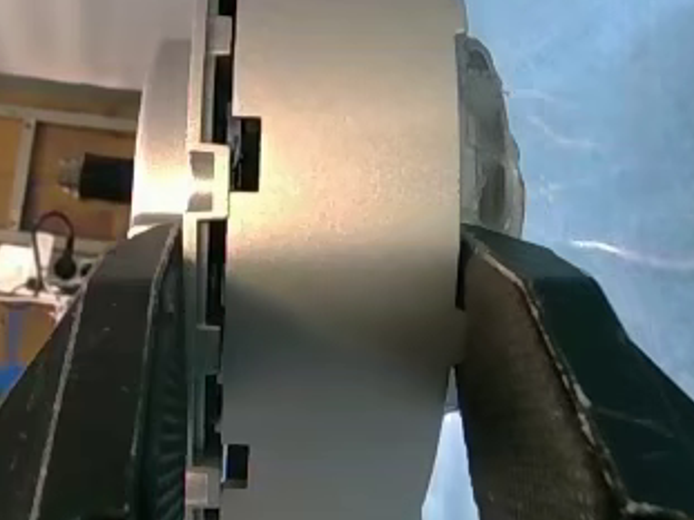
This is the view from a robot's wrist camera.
Of the point at (x=436, y=335) and the point at (x=661, y=161), nearest the camera position is the point at (x=436, y=335).
Out of the point at (x=614, y=30) and the housing at (x=340, y=128), the one further from the camera is the point at (x=614, y=30).
The point at (x=509, y=516) sits 8 cm from the camera.
Comparing the point at (x=683, y=286) with the point at (x=369, y=367), the object at greater depth is the point at (x=683, y=286).
As the crow flies, the housing at (x=340, y=128) to the point at (x=436, y=335) is 2 cm.
The point at (x=614, y=30) lies at a distance from the point at (x=661, y=161) of about 5 cm.
The scene depth at the point at (x=648, y=126) is 22 cm.
